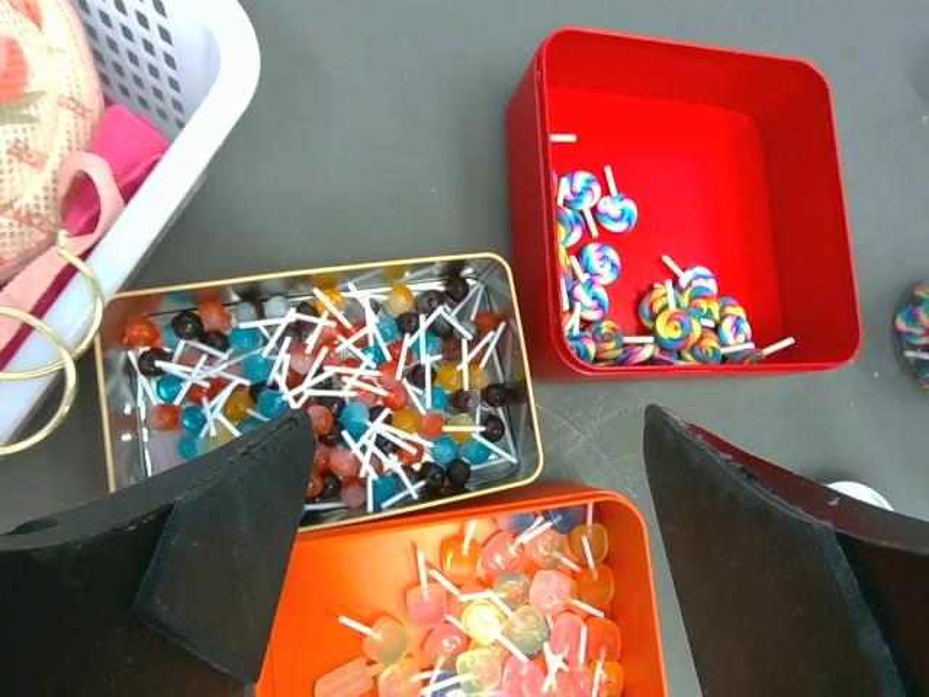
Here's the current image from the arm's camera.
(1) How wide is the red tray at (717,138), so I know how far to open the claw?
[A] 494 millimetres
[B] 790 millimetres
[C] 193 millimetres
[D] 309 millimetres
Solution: C
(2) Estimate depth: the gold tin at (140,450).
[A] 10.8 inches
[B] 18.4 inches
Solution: A
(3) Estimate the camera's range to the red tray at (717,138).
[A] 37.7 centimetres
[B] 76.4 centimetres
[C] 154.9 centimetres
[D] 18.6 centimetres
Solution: A
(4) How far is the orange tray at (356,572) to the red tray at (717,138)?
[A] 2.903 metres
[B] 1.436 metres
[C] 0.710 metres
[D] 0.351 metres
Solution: D
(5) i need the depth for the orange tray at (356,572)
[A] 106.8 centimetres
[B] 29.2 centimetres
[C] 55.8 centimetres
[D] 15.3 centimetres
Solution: B
